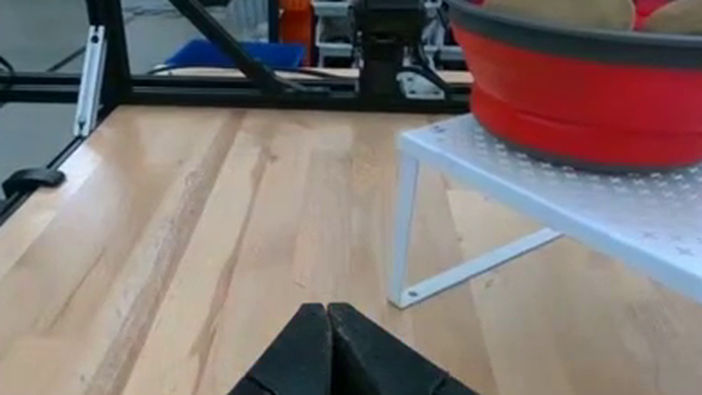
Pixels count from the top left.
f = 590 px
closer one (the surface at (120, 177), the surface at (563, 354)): the surface at (563, 354)
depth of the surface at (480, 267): 0.491 m
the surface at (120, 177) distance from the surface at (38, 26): 4.601 m
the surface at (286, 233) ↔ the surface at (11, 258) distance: 0.239 m
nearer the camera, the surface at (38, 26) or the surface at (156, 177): the surface at (156, 177)
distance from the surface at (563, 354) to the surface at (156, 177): 0.420 m
